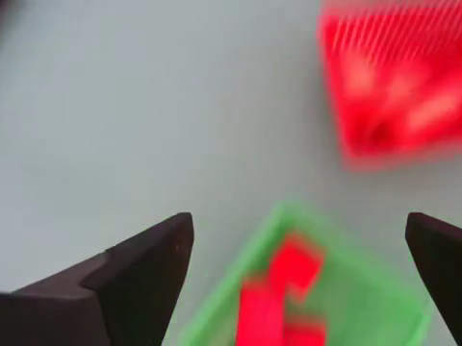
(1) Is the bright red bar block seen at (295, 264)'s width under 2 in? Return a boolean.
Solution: True
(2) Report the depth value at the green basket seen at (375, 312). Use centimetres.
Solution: Approx. 23 cm
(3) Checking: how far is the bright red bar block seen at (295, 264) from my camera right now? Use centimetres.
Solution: Approx. 20 cm
